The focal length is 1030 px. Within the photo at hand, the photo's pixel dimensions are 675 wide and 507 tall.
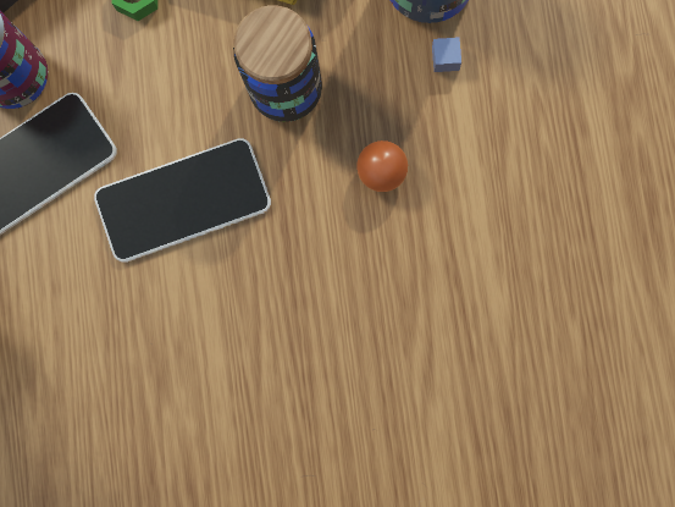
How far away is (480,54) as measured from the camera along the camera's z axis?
95.4cm

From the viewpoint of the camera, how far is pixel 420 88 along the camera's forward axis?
3.122ft

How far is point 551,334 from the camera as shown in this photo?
918 millimetres

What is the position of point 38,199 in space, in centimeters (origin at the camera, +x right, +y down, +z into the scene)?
(-26.9, -4.8, 94.2)

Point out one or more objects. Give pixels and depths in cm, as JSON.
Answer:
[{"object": "ball", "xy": [382, 166], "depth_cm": 89.7}, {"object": "phone", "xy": [26, 169], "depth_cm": 94.6}]

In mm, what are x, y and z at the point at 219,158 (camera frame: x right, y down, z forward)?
(-107, -87, 941)

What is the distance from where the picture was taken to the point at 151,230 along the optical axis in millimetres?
935

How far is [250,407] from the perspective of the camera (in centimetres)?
91.9

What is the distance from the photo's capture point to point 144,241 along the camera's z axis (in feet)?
3.06

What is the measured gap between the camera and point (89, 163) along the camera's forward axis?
94.5cm

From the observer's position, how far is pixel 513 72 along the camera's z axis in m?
0.95
